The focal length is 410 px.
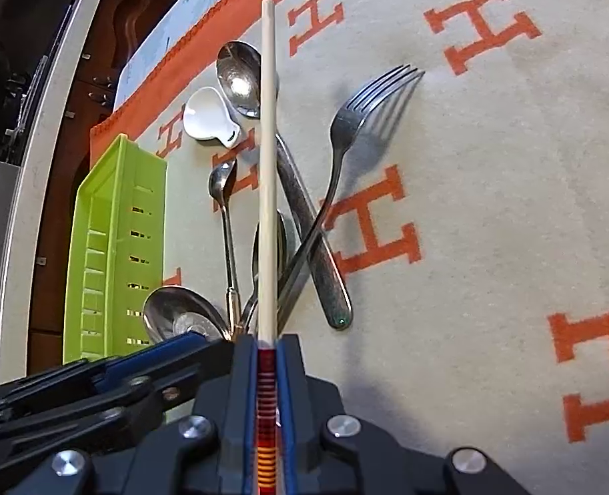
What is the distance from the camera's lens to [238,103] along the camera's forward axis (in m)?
0.247

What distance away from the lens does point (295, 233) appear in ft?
0.668

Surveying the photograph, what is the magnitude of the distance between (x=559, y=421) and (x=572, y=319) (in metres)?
0.034

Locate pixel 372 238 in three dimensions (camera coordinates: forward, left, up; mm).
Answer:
(173, -29, 4)

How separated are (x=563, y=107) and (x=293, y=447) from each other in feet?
0.467

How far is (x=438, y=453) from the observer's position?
132 millimetres

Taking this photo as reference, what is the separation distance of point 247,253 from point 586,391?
0.596 ft

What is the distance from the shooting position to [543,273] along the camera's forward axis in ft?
0.400

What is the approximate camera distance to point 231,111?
268mm

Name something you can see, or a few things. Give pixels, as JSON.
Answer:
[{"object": "cream chopstick", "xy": [267, 153]}]

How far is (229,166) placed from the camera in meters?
0.253

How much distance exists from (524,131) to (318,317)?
11.9 cm

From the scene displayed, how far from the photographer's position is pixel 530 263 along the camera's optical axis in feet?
0.413

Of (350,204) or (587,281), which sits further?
(350,204)

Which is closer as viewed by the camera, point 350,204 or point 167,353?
point 167,353

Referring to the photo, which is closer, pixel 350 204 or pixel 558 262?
pixel 558 262

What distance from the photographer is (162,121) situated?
1.155 ft

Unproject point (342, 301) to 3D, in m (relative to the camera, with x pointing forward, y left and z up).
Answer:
(0.177, -0.017, -0.024)
